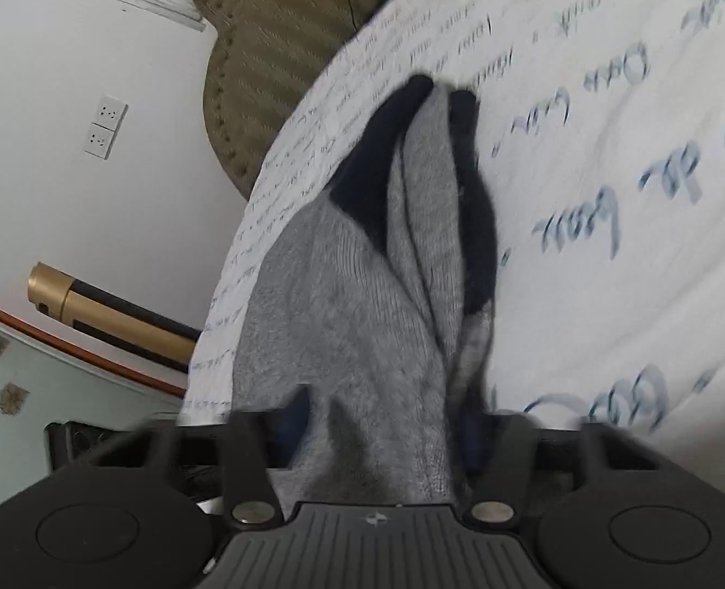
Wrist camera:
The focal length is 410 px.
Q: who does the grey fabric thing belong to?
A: can't tell that from the photo
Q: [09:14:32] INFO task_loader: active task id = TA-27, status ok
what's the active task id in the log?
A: the active task id is TA-27.
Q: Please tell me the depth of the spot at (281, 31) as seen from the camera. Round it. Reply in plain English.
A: Its depth is about 88 centimeters.
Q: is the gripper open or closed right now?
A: it's open, with a wide gap between its two fingers.
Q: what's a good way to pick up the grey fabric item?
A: pinch a raised fold and lift gently
